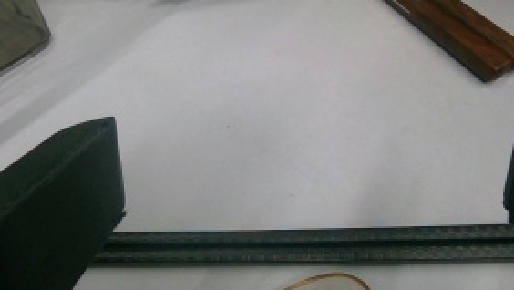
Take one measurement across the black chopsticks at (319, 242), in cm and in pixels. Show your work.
True span ≈ 1.1 cm
Edge pixels: (319, 231), (319, 263)
Apparent span = 263 - 231 = 32 px
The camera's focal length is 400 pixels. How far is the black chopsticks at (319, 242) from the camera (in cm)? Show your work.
Distance = focal length × true span / apparent span = 400 × 1.1 / 32 = 13.8 cm
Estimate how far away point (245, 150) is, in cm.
15.9
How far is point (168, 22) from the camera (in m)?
0.205
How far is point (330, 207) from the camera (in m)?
0.147
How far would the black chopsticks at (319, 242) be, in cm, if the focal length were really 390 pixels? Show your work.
Distance = focal length × true span / apparent span = 390 × 1.1 / 32 = 13.4 cm
